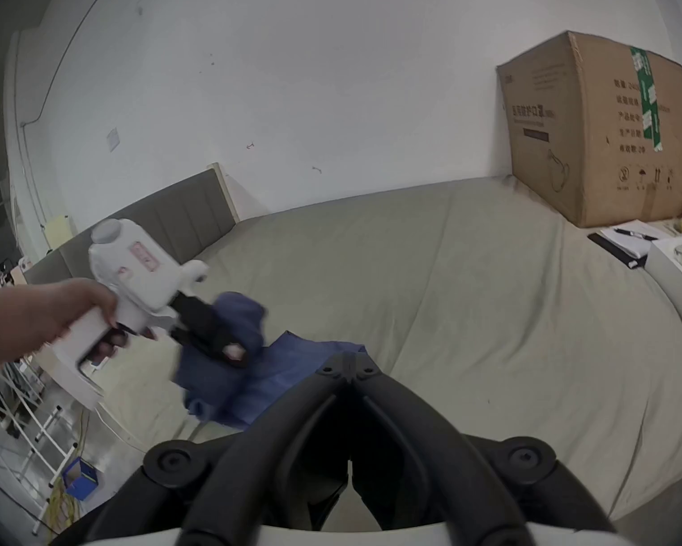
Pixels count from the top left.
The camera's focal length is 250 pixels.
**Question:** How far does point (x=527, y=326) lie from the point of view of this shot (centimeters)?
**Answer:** 31.2

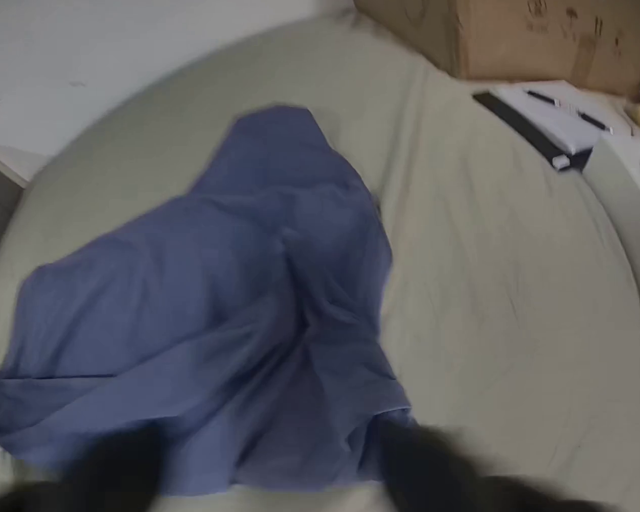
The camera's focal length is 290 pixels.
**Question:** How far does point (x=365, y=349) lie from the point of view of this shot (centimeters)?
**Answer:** 18.2

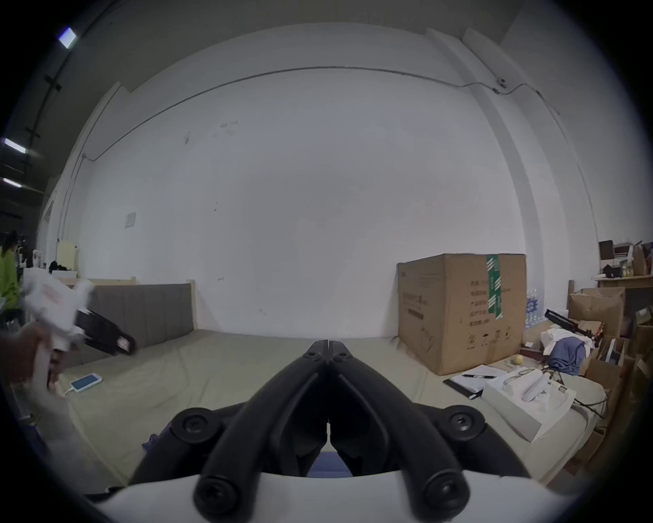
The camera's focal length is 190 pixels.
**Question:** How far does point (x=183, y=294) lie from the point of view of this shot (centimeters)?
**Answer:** 114.4

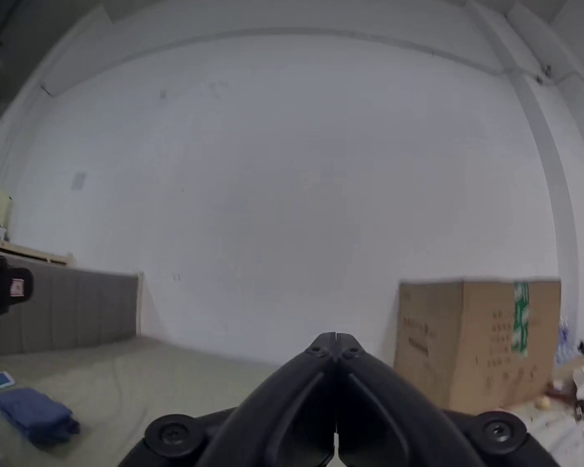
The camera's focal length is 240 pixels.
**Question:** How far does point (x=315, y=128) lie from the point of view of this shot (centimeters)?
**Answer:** 141.5

